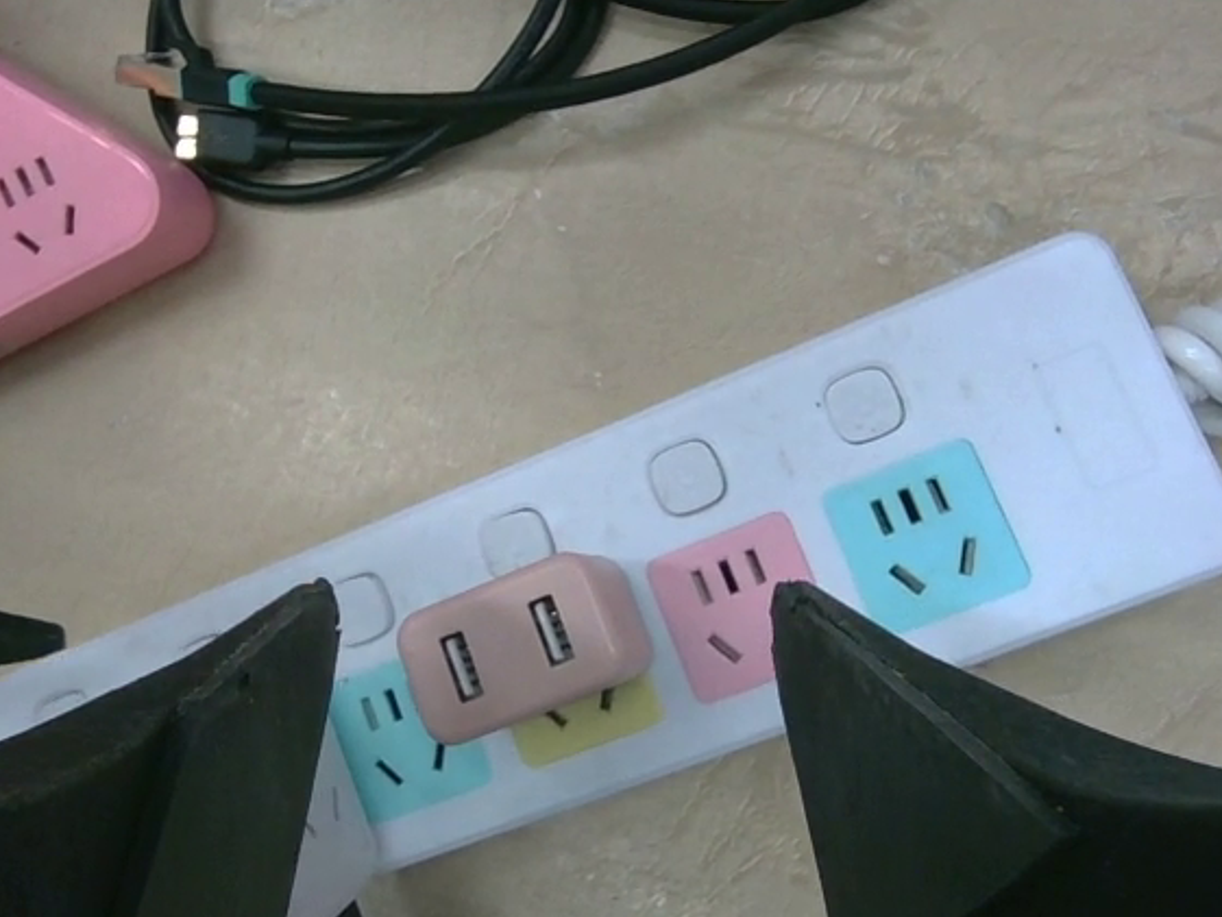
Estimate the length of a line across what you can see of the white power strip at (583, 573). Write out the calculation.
Actual span ~ 7.6 cm
Endpoints: (535, 457), (666, 773)
Apparent span = sqrt((666 - 535)**2 + (773 - 457)**2) = 342 px
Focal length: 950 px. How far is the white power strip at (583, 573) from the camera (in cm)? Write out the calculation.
Depth = focal length * actual span / apparent span = 950 * 7.6 / 342 = 21.1 cm
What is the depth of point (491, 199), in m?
0.26
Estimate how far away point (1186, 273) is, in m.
0.22
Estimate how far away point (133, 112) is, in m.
0.28
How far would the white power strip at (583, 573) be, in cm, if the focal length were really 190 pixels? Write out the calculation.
Depth = focal length * actual span / apparent span = 190 * 7.6 / 342 = 4.2 cm
